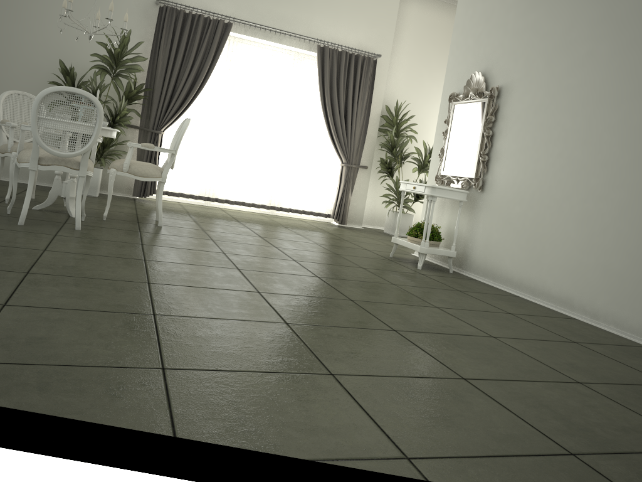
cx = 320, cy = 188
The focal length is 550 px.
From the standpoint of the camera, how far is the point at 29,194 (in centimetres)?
411

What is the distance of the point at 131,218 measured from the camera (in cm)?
546

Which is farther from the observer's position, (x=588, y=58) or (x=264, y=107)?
(x=264, y=107)

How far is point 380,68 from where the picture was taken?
8.60 metres

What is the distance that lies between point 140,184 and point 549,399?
20.2 ft

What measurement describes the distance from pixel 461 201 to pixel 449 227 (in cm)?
53

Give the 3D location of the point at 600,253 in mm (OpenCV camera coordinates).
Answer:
(1990, 460, 3944)

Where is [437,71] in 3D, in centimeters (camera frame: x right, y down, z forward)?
(196, -196, 928)

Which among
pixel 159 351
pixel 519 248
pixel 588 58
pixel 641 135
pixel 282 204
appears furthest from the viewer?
pixel 282 204

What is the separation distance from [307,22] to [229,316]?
634 centimetres

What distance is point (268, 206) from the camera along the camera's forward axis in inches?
318

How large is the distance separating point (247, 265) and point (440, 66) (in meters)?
6.43

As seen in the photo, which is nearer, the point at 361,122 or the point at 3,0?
the point at 3,0

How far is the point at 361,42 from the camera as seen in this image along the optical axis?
27.8ft

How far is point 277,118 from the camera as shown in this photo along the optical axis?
809 centimetres

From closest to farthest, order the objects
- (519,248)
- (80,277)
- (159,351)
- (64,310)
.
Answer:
(159,351) < (64,310) < (80,277) < (519,248)

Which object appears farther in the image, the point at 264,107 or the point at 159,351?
the point at 264,107

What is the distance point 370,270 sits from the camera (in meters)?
4.68

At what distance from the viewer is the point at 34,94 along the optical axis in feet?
23.1

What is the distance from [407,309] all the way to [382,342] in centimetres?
84

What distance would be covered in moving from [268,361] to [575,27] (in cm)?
384

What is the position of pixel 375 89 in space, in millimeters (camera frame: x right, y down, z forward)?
(853, -1540, 8603)

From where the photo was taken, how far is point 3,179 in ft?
22.9
